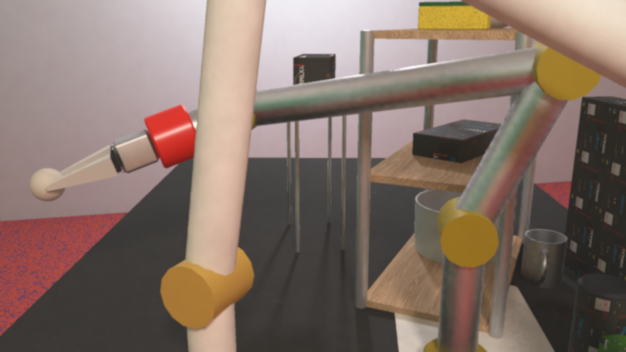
the box at x=455, y=140 z-depth (cm): 89
depth order the spot at pixel x=430, y=116 vs the sponge at x=451, y=17 - farther: spot at pixel x=430, y=116
the sponge at x=451, y=17 to the ball at x=43, y=181 straight line (cm): 60
